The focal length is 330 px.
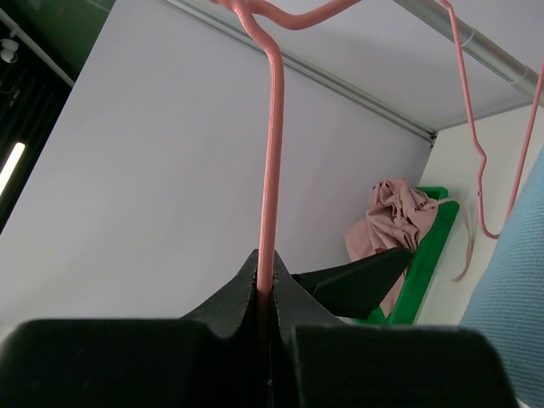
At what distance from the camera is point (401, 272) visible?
0.225 meters

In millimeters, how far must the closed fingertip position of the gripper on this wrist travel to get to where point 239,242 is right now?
755

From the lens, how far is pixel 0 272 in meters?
0.781

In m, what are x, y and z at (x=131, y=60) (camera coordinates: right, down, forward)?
(-0.353, -0.367, 0.829)

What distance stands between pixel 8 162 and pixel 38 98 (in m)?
0.549

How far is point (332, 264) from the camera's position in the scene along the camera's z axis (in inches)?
37.53

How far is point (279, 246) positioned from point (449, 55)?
0.592m

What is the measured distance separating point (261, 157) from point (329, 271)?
2.275 ft

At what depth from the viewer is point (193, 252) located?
0.872 m

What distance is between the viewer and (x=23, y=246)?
789mm

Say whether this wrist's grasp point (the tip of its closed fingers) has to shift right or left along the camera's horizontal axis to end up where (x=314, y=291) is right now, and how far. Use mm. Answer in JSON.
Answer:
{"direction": "right", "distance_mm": 34}

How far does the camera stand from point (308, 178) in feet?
3.058

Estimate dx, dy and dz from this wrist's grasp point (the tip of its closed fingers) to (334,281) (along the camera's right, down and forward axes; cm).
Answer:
(4.7, 3.1, 8.0)

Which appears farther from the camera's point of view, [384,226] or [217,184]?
[217,184]

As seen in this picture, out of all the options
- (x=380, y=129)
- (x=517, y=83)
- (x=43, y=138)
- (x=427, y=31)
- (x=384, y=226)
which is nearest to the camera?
(x=517, y=83)

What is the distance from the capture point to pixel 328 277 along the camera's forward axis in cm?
23.3

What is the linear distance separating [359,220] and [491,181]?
362mm

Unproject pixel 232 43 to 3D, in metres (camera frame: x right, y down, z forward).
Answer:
(-0.105, -0.433, 0.879)

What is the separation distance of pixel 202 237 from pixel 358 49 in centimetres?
59.5

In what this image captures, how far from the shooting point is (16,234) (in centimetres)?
78.5

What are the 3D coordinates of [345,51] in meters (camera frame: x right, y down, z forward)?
(0.175, -0.370, 0.787)

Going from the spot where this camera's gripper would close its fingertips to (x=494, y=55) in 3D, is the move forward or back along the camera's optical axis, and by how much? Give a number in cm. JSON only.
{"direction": "forward", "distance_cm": 21.5}

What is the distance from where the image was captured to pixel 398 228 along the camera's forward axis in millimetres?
739

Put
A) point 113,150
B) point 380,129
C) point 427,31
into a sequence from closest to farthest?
1. point 427,31
2. point 113,150
3. point 380,129

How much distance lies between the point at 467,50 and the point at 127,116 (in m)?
0.746

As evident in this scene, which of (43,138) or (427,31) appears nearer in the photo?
(427,31)

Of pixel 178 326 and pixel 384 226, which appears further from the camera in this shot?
pixel 384 226
